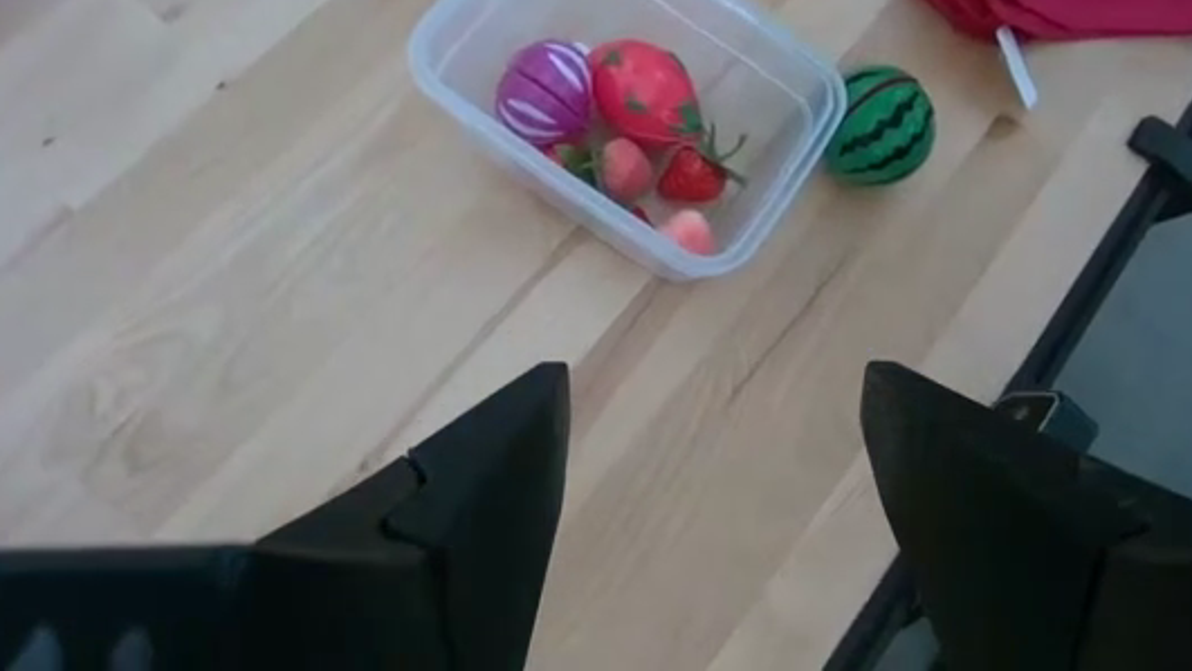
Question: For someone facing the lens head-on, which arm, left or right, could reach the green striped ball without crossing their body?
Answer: left

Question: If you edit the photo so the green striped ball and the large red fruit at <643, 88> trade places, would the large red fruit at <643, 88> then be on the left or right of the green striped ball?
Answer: right

